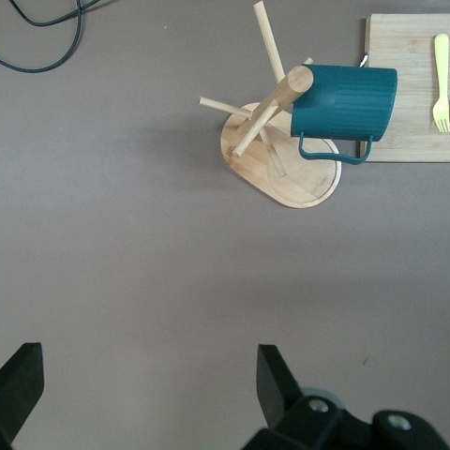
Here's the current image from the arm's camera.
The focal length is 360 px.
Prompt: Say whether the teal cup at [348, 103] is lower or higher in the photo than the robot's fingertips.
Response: higher

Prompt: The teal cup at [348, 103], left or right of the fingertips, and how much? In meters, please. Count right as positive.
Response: +0.193

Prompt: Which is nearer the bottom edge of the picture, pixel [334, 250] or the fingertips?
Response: the fingertips

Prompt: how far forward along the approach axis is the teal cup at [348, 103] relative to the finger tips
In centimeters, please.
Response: 22.8

